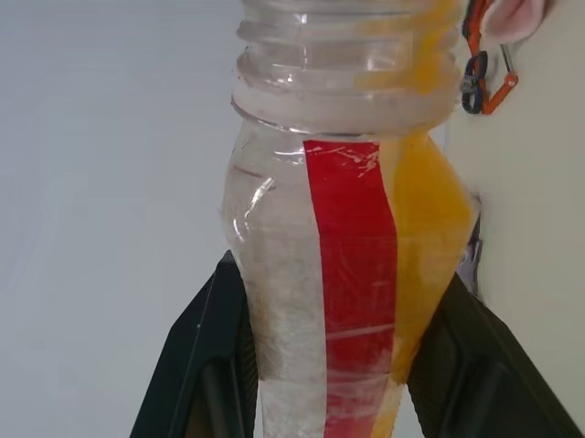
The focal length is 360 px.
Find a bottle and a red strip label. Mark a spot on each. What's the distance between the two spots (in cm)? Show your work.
Bottle: pixel (324, 155), depth ~ 6.1 cm
Red strip label: pixel (360, 241), depth ~ 5.6 cm
Gap across the image ~ 1.5 cm
Depth gap = 6.1 - 5.6 = 0.5 cm
Total distance = sqrt(gap across the image**2 + depth gap**2) = sqrt(1.5**2 + 0.5**2) = 1.6 cm
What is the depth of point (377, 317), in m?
0.06
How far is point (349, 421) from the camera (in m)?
0.08
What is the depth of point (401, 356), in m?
0.07
